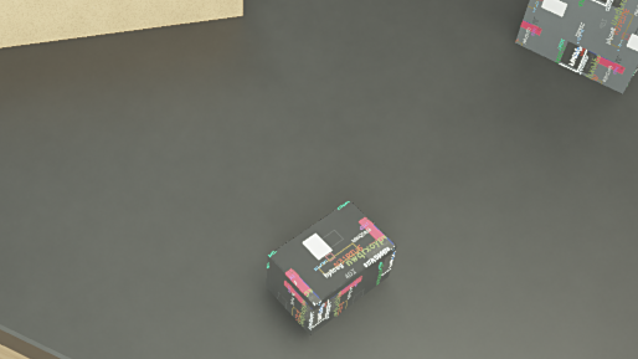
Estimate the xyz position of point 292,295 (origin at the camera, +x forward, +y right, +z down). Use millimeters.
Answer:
(530, -16, 70)

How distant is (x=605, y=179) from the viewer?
634 mm

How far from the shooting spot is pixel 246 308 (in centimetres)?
54.9

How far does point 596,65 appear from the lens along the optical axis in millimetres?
683

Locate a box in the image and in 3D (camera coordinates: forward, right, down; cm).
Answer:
[329,266], at (52.6, 0.6, 5.2)

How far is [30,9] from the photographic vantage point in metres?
0.646

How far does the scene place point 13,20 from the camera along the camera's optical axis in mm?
650

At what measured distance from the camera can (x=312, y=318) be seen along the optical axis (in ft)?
1.718

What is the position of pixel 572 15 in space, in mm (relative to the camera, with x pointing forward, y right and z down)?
(664, 196, -126)

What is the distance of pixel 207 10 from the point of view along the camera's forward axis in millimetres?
695

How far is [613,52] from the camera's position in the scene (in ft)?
2.184
